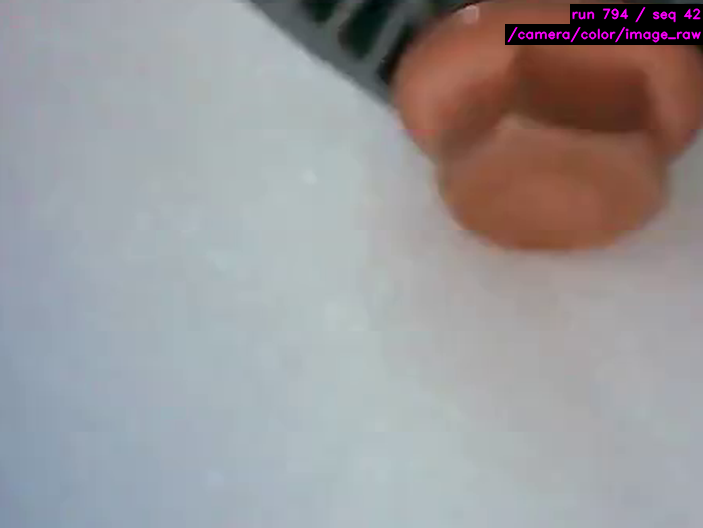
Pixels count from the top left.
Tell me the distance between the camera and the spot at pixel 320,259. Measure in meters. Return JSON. {"answer_m": 0.134}
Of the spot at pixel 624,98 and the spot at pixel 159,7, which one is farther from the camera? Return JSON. {"answer": "spot at pixel 159,7"}
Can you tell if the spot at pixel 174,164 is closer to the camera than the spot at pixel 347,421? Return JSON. {"answer": true}
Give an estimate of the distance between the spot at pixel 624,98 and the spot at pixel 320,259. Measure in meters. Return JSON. {"answer_m": 0.073}
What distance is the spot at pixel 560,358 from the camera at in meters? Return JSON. {"answer_m": 0.138}
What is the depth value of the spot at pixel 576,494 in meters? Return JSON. {"answer_m": 0.152}
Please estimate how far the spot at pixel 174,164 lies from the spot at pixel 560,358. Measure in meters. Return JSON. {"answer_m": 0.082}
